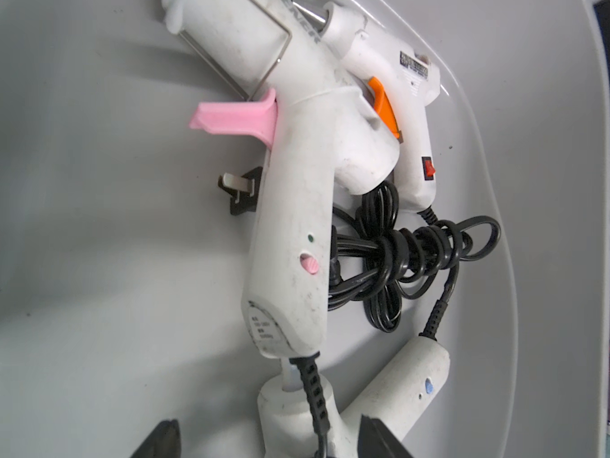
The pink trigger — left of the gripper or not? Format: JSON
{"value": true}

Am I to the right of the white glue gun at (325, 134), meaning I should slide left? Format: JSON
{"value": false}

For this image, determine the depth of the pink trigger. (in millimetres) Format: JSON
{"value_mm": 125}

